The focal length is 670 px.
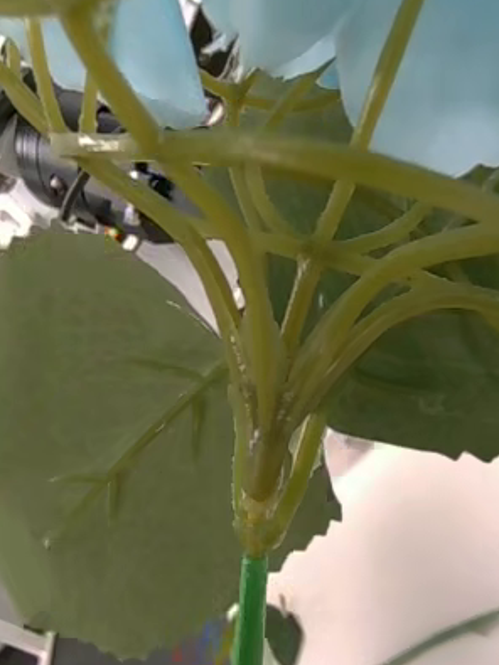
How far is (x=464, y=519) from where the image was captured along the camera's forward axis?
0.512 meters

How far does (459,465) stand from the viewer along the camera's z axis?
55.2 cm

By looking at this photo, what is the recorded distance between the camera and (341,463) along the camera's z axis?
681mm

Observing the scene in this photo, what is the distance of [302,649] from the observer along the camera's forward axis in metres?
0.567

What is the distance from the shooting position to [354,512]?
24.37 inches

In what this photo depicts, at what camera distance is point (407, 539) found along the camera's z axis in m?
0.546

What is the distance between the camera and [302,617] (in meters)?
0.591

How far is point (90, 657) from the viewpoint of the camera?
258.3 cm
